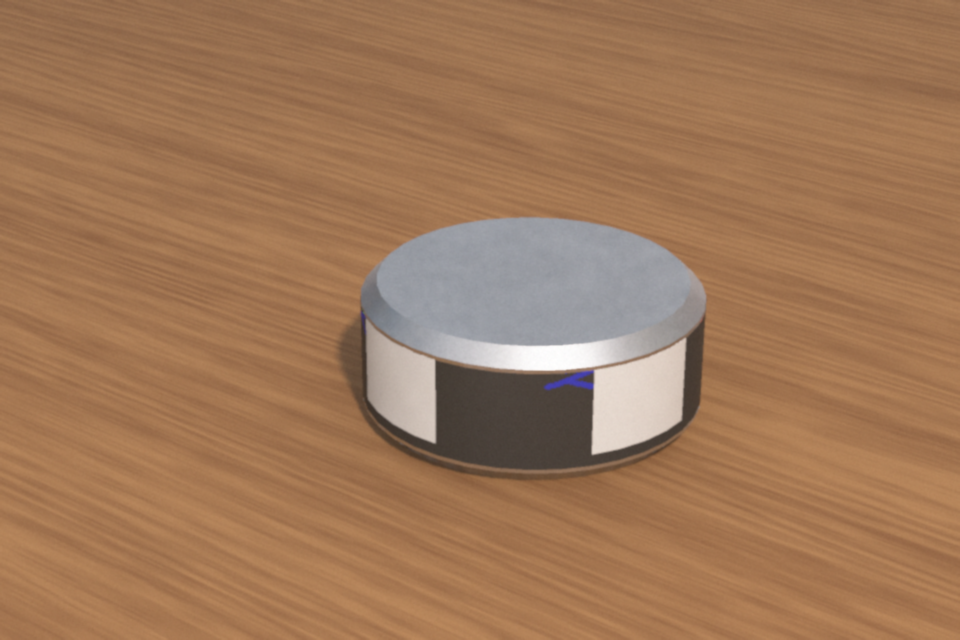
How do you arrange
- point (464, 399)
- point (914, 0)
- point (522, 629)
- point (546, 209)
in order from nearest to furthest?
point (522, 629), point (464, 399), point (546, 209), point (914, 0)

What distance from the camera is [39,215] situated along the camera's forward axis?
613mm

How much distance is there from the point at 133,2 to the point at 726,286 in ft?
1.162

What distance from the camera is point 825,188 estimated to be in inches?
25.05

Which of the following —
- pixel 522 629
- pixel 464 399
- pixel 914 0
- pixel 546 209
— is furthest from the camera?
pixel 914 0

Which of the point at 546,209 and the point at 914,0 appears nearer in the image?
the point at 546,209

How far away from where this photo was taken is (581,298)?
476 millimetres

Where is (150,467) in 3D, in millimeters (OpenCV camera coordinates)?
(-78, 35, 472)

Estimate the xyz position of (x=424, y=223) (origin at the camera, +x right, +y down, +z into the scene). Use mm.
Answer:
(-17, -30, 608)

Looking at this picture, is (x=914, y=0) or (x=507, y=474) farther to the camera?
(x=914, y=0)

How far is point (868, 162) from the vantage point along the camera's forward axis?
0.658 meters

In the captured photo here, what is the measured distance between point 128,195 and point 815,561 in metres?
0.283

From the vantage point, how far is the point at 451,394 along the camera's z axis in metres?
0.458

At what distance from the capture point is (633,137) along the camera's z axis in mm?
678

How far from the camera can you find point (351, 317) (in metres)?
0.547

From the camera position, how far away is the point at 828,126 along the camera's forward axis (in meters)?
0.689

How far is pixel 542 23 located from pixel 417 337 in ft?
1.183

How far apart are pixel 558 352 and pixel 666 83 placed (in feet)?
0.979

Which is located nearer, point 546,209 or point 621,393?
point 621,393

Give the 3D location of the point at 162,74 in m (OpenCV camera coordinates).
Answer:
(-0.118, -0.091, 0.737)

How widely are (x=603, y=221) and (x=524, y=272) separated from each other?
0.125m

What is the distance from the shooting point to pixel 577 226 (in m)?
0.516

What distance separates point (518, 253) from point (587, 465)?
6.5 cm
